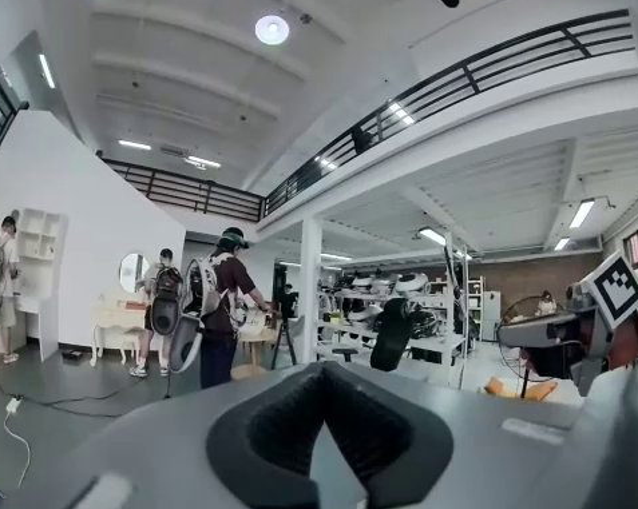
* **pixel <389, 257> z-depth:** 2.03 m.
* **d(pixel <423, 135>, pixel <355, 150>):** 1.66 m.
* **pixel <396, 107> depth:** 2.38 m.
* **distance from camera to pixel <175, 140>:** 5.67 m.
